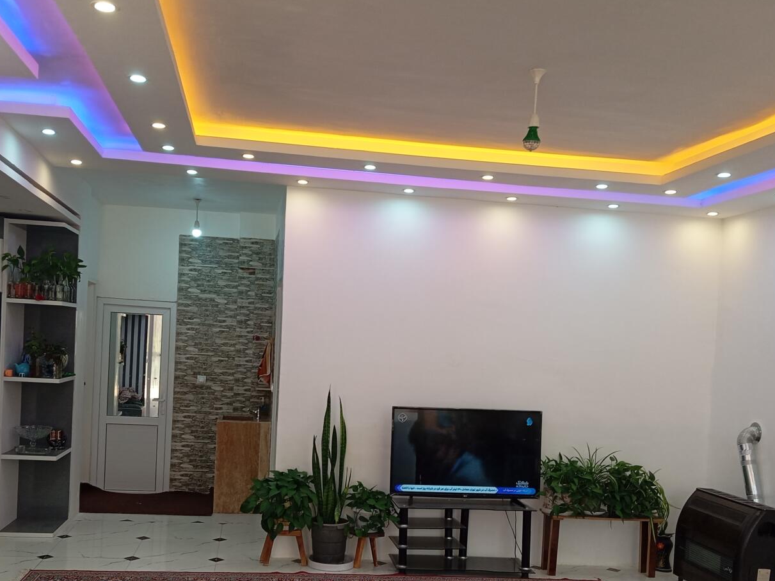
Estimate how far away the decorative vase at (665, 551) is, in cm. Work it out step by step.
Endpoints: (664, 534), (664, 572)
Actual span ~ 30.2 cm
Apparent span = 572 - 534 = 38 px
Focal length ~ 830 px
Depth = focal length * actual span / apparent span = 830 * 30.2 / 38 = 659.6 cm
